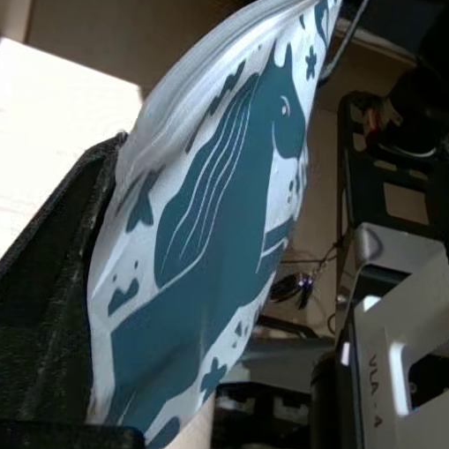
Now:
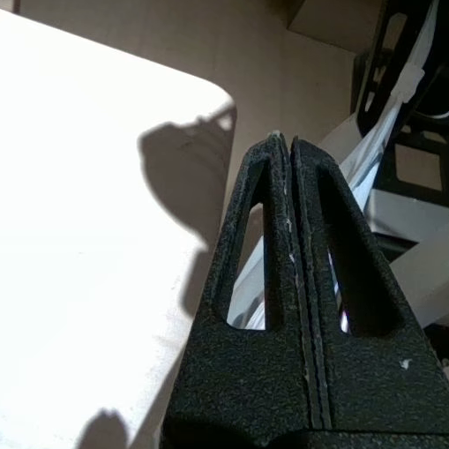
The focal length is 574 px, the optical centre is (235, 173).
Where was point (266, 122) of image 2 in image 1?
hidden
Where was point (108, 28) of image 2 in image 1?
hidden
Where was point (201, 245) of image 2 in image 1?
hidden
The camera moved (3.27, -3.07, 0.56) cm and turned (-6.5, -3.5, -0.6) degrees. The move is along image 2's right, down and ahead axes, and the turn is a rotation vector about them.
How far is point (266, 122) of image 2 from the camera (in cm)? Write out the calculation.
In image 1: hidden, so can't triangulate
Depth by eye ≈ 156.8 cm
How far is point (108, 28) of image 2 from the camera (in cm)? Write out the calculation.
In image 1: hidden, so can't triangulate
Depth by eye ≈ 153.9 cm
